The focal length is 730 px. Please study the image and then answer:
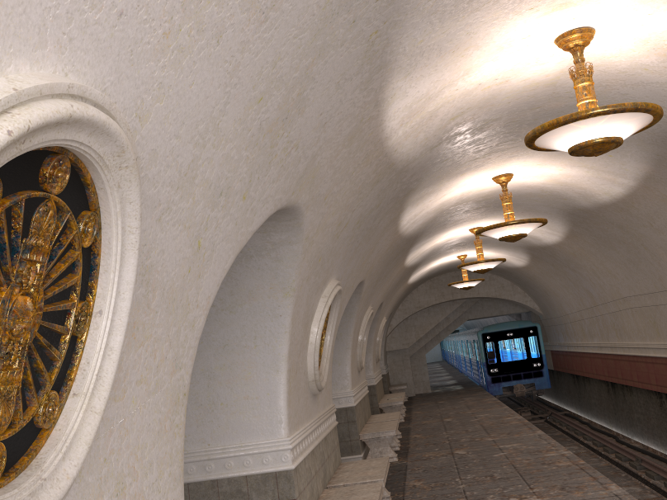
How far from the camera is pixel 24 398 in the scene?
2311 millimetres

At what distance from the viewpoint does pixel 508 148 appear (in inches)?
346

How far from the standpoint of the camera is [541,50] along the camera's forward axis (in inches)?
227

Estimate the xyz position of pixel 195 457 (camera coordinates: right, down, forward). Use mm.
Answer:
(-1156, 1737, 6156)

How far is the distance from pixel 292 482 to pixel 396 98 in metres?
3.21

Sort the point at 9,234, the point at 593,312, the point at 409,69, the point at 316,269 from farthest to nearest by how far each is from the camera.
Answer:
the point at 593,312, the point at 316,269, the point at 409,69, the point at 9,234

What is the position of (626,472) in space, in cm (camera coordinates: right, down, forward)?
(557, 424, 1381)

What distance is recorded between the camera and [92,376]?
2.32m

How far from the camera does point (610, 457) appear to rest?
594 inches

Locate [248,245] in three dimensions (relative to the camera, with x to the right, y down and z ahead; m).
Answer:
(-0.64, -0.03, 5.49)

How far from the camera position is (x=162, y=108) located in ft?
8.05

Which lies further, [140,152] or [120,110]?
[140,152]

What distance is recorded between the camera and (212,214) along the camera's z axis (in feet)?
10.9

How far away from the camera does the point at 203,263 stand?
343 cm

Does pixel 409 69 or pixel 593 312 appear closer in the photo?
pixel 409 69

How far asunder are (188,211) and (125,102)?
2.87 ft

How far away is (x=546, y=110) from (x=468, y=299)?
748 inches

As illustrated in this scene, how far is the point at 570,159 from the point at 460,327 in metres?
54.5

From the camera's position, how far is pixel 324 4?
3174mm

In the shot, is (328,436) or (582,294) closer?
(328,436)

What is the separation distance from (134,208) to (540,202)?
1085 centimetres

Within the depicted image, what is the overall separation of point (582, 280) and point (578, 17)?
486 inches

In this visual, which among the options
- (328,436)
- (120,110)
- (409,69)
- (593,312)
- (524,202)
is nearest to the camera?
(120,110)
